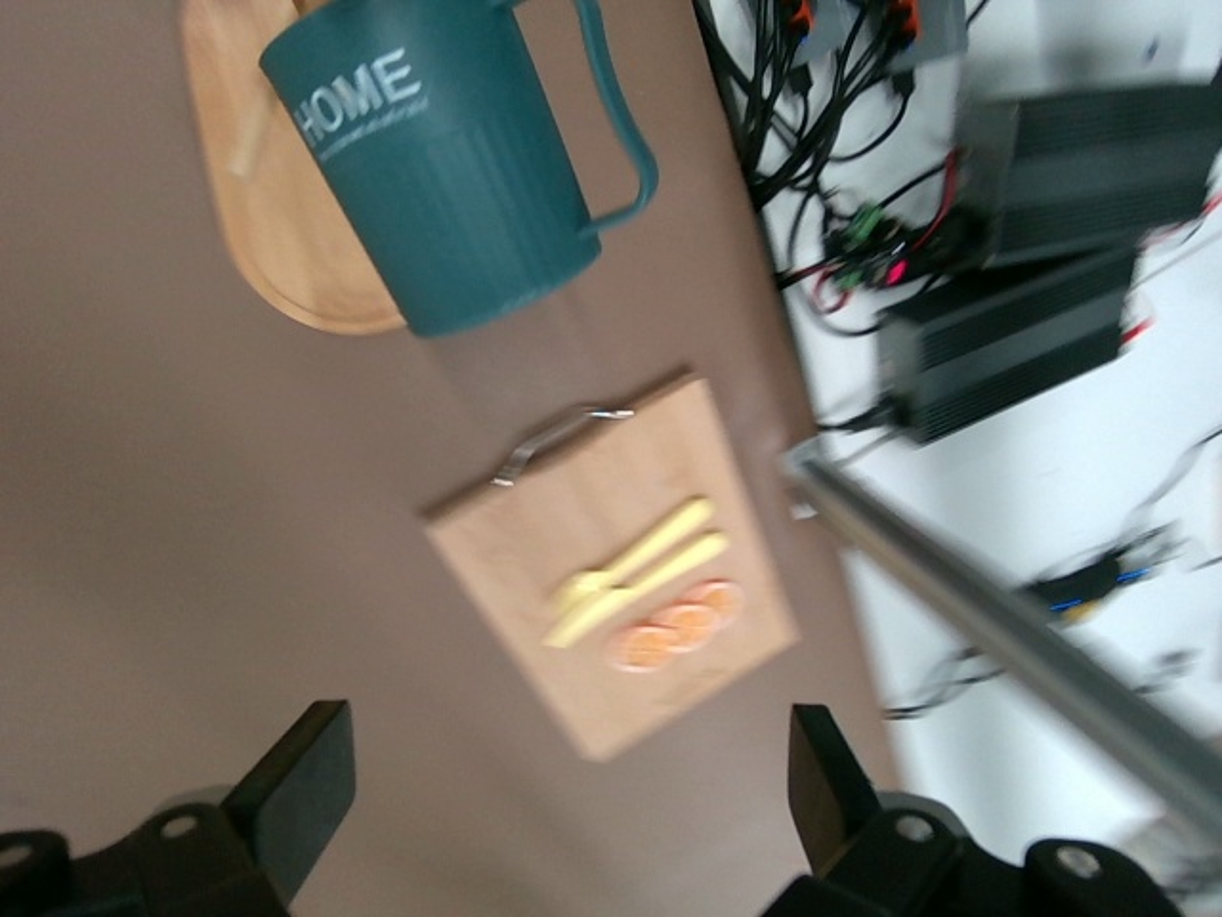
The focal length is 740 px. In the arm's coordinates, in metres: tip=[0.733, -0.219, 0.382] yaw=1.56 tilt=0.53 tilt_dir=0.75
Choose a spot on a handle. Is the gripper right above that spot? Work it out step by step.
Handle: pixel (548, 438)
Spot straight below the gripper: (381, 327)
Offset right in the picture ≈ 0.110 m
Offset up in the picture ≈ -0.104 m
Picture right, in the arm's axes = (cos(yaw), sin(yaw)) = (cos(1.56), sin(1.56)) = (0.011, 1.000)
Picture up, in the arm's axes = (-sin(yaw), cos(yaw)) = (-1.000, 0.011)
Move = offset right · picture right + offset up · picture up = 0.110 · (0.011, 1.000) + (-0.104) · (-1.000, 0.011) = (0.105, 0.109) m
Goal = tip + move = (0.733, -0.219) + (0.105, 0.109) = (0.838, -0.110) m
Distance to move = √(0.105² + 0.109²) = 0.151 m
Lined up (within 0.02 m)? 0.151 ≥ 0.02, so no
